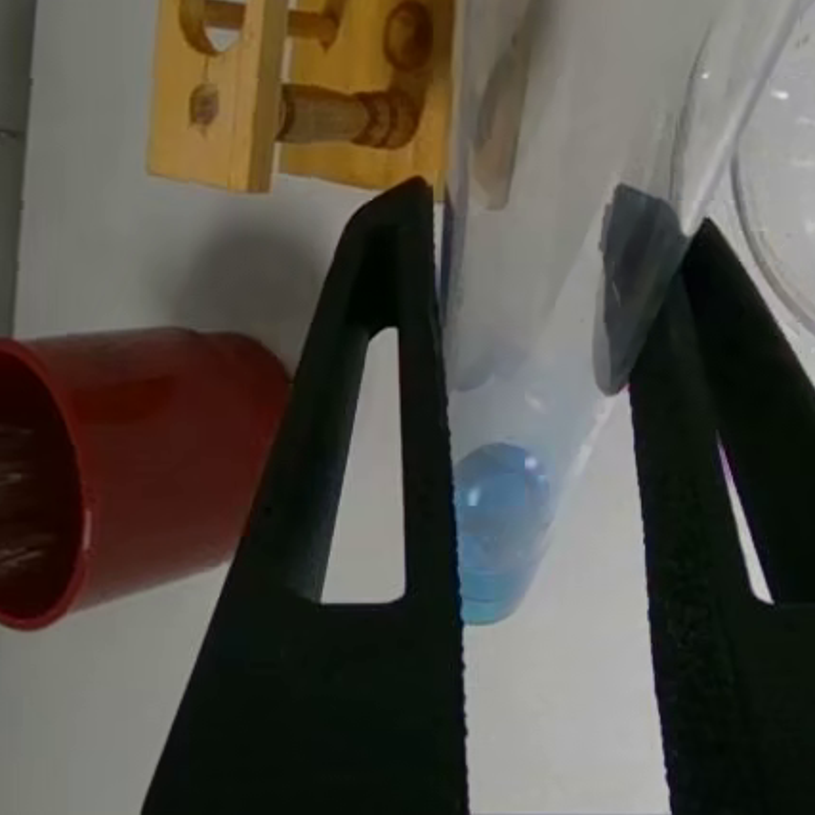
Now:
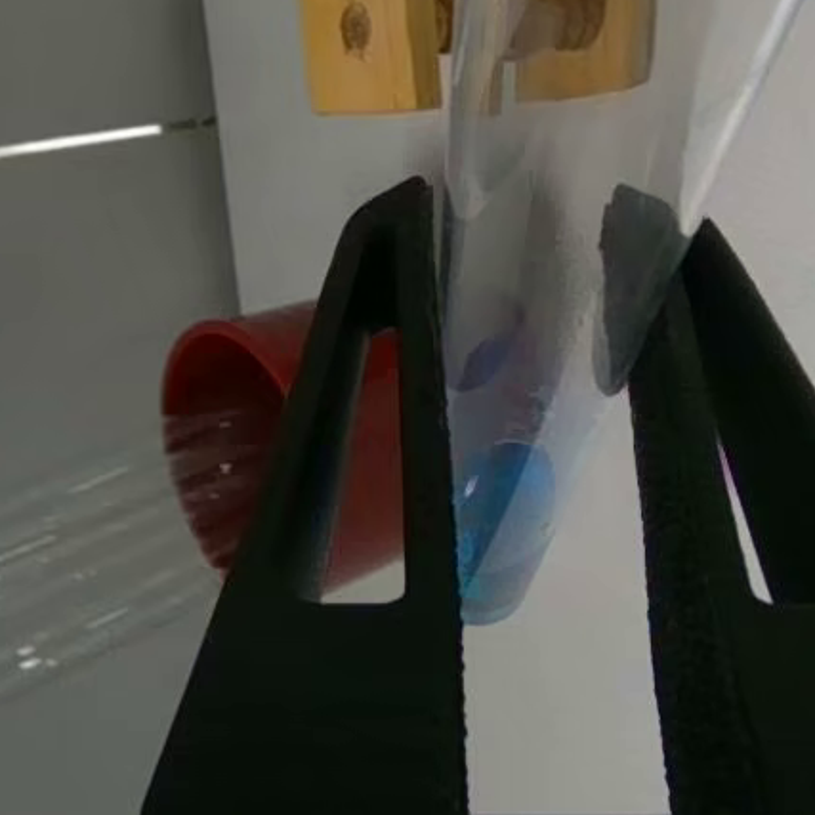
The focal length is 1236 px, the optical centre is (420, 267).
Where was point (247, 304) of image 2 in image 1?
[22, 328]
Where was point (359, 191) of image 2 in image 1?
[157, 238]
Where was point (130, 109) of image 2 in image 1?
out of view
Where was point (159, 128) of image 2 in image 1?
out of view
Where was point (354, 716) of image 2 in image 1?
on the gripper
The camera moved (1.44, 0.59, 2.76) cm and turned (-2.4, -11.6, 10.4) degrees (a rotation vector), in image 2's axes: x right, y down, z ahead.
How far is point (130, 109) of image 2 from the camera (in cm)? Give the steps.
In image 1: out of view, so can't triangulate
Depth ≈ 46.3 cm
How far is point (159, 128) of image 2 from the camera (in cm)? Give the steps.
In image 1: out of view, so can't triangulate
Depth ≈ 47.5 cm
